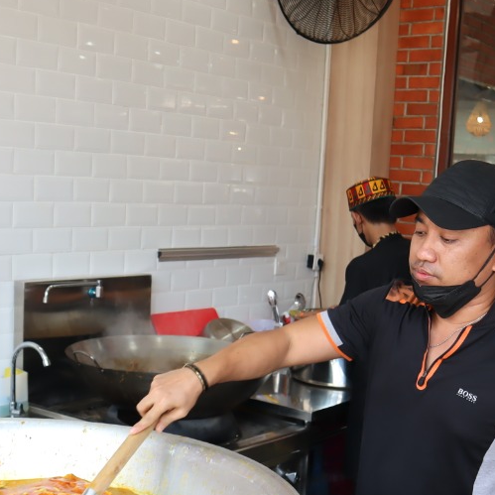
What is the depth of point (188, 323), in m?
4.609
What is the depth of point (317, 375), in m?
4.348
